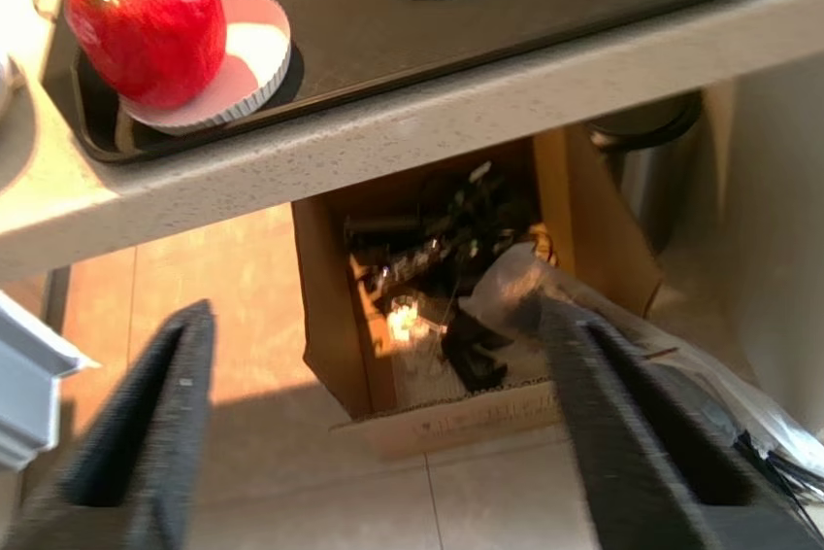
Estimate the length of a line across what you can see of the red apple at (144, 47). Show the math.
True span ~ 7.1 cm
Edge pixels: (82, 47), (224, 47)
Span in pixels = 224 - 82 = 142 px
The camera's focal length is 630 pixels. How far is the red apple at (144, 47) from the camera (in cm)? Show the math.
Distance from the camera = focal length * true span / span in pixels = 630 * 7.1 / 142 = 31.5 cm
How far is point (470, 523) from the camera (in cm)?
108.6
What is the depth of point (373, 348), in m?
1.291
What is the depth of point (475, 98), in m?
0.325
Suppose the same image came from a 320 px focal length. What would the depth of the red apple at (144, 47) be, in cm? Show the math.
Distance from the camera = focal length * true span / span in pixels = 320 * 7.1 / 142 = 16.0 cm
